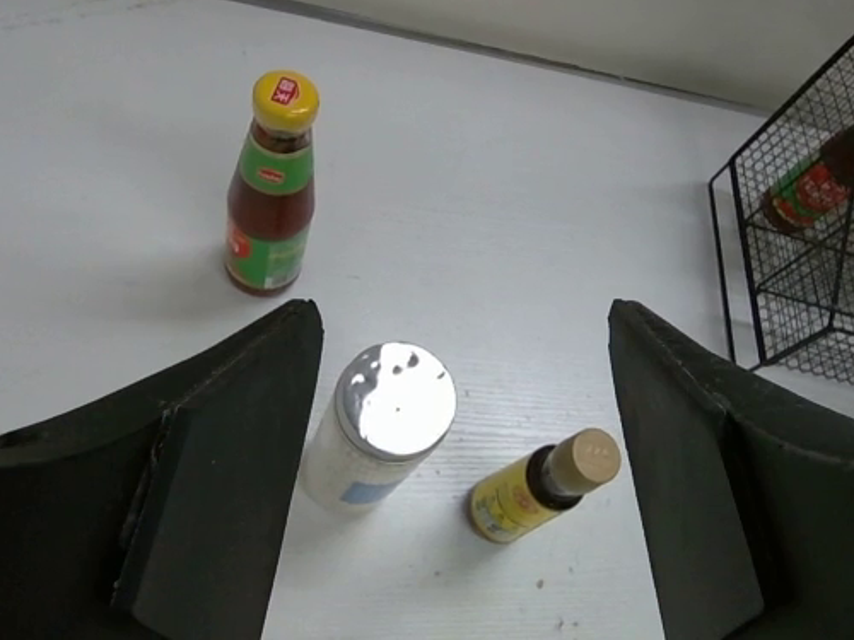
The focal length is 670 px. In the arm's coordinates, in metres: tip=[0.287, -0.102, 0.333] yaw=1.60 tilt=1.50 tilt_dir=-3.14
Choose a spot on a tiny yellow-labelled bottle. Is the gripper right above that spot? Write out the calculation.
Tiny yellow-labelled bottle: pixel (550, 478)
Spot straight below the gripper: (304, 556)
Error right in the image ≈ 0.110 m
Error up in the image ≈ 0.025 m
Image right, in the arm's axes = (cos(yaw), sin(yaw)) = (cos(1.60), sin(1.60)) = (-0.029, 1.000)
Image up, in the arm's axes = (-sin(yaw), cos(yaw)) = (-1.000, -0.029)
Move = error right * image right + error up * image up = 0.110 * (-0.029, 1.000) + 0.025 * (-1.000, -0.029) = (-0.028, 0.109) m
Target = tip + move = (0.287, -0.102) + (-0.028, 0.109) = (0.259, 0.007) m
Distance to move = sqrt((-0.028)^2 + 0.109^2) = 0.113 m
Lined up (within 0.02 m)? 0.113 >= 0.02, so no
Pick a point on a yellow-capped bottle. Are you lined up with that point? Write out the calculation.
Yellow-capped bottle: pixel (270, 197)
Spot straight below the gripper: (304, 556)
Error right in the image ≈ -0.057 m
Error up in the image ≈ 0.163 m
Image right, in the arm's axes = (cos(yaw), sin(yaw)) = (cos(1.60), sin(1.60)) = (-0.029, 1.000)
Image up, in the arm's axes = (-sin(yaw), cos(yaw)) = (-1.000, -0.029)
Move = error right * image right + error up * image up = -0.057 * (-0.029, 1.000) + 0.163 * (-1.000, -0.029) = (-0.161, -0.062) m
Target = tip + move = (0.287, -0.102) + (-0.161, -0.062) = (0.126, -0.164) m
Distance to move = sqrt((-0.161)^2 + (-0.062)^2) = 0.173 m
Lined up (within 0.02 m)? 0.173 >= 0.02, so no
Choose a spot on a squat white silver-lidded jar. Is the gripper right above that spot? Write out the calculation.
Squat white silver-lidded jar: pixel (388, 417)
Spot straight below the gripper: (304, 556)
Error right in the image ≈ 0.016 m
Error up in the image ≈ 0.037 m
Image right, in the arm's axes = (cos(yaw), sin(yaw)) = (cos(1.60), sin(1.60)) = (-0.029, 1.000)
Image up, in the arm's axes = (-sin(yaw), cos(yaw)) = (-1.000, -0.029)
Move = error right * image right + error up * image up = 0.016 * (-0.029, 1.000) + 0.037 * (-1.000, -0.029) = (-0.037, 0.015) m
Target = tip + move = (0.287, -0.102) + (-0.037, 0.015) = (0.250, -0.087) m
Distance to move = sqrt((-0.037)^2 + 0.015^2) = 0.040 m
Lined up (within 0.02 m)? 0.040 >= 0.02, so no
